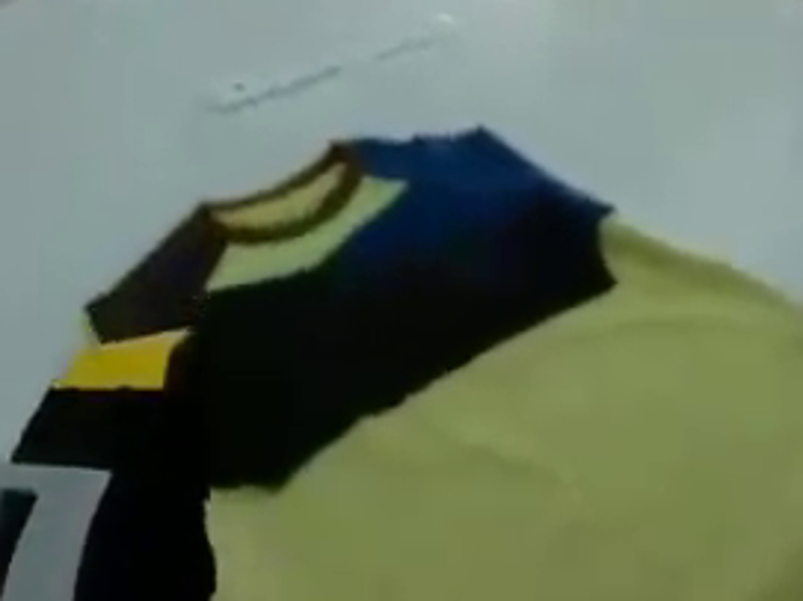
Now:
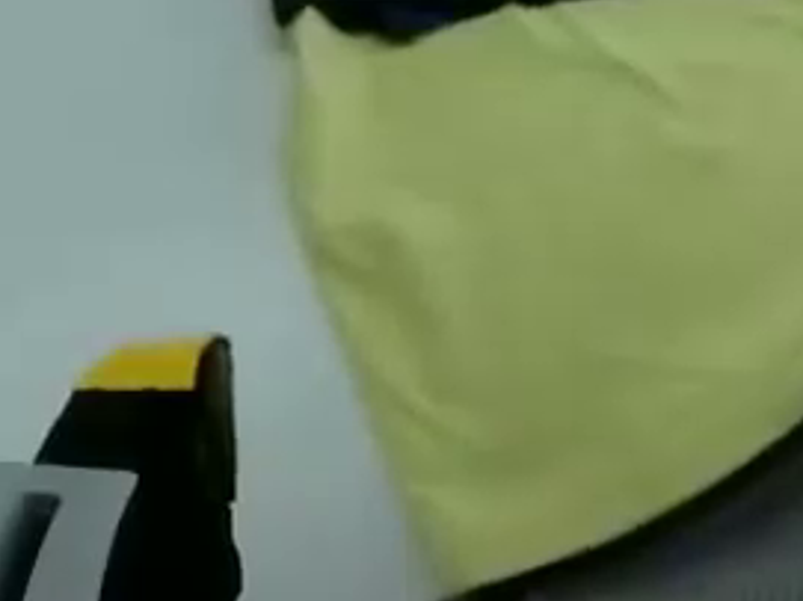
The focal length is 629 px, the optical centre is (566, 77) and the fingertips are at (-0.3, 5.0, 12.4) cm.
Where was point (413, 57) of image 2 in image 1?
[294, 498]
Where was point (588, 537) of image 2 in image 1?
out of view
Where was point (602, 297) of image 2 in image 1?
out of view
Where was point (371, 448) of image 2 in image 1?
out of view
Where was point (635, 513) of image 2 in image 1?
out of view
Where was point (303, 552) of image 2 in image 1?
out of view
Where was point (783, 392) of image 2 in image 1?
out of view
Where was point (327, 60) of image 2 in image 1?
[221, 520]
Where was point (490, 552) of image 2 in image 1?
out of view
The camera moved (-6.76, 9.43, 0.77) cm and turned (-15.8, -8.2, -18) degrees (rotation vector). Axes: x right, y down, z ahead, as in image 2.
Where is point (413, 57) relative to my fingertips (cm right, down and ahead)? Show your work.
In image 1: (294, 498)
Lens distortion: too large to triangulate
Depth ~ 27.4 cm
Right of the camera = (x - centre x) * depth / focal length = (413 - 566) * 27.4 / 629 = -6.7 cm
Down from the camera = (y - centre y) * depth / focal length = (57 - 77) * 27.4 / 629 = -0.9 cm
Offset = (right, down, depth) - fingertips = (-6.7, -0.9, 27.4) - (-0.3, 5.0, 12.4) = (-6.4, -5.9, 15.0) cm
Is that point where the fingertips would close? no
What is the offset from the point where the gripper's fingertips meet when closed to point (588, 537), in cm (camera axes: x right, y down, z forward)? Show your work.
In image 1: out of view, so can't triangulate
Depth ~ 15.1 cm
Right of the camera ~ 0.6 cm
Down from the camera ~ 13.8 cm
Offset = (right, down, depth) - fingertips = (0.6, 13.8, 15.1) - (-0.3, 5.0, 12.4) = (0.9, 8.8, 2.7) cm
Is that point where the fingertips would close? no
